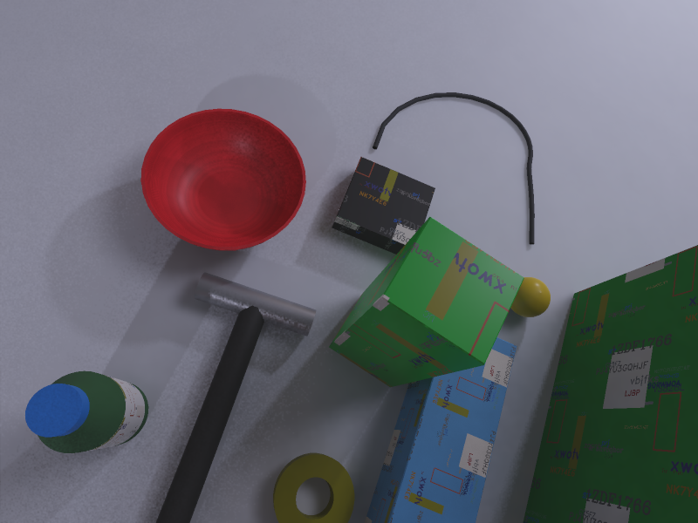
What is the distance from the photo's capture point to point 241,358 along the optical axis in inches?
15.70

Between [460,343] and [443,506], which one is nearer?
[460,343]

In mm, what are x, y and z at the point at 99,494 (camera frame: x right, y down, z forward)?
(-202, 189, 366)

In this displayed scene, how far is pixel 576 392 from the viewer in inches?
17.15

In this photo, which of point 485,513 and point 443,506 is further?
point 485,513

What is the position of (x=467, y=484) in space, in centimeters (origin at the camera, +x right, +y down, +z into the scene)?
(9.5, 17.9, 36.4)

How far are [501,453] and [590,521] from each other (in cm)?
10.0

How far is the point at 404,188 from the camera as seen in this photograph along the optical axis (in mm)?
485

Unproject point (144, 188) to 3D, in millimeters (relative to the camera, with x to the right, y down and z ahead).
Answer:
(-184, -65, 407)

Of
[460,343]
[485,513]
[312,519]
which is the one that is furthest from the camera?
[485,513]

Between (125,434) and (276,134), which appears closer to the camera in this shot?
(125,434)

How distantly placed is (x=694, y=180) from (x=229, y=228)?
0.62 metres

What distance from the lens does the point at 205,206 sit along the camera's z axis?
0.46 m

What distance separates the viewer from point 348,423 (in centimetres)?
42.3

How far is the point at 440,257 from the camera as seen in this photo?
0.28 meters

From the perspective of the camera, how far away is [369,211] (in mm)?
467

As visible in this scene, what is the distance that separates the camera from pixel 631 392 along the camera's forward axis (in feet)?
1.22

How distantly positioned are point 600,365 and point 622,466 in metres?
0.10

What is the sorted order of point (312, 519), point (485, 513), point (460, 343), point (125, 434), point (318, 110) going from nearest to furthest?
point (460, 343) < point (125, 434) < point (312, 519) < point (485, 513) < point (318, 110)

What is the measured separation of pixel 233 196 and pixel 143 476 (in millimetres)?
268

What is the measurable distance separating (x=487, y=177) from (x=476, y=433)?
0.30 metres

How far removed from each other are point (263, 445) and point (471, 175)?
0.38 m

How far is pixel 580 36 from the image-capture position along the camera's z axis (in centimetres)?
66.6
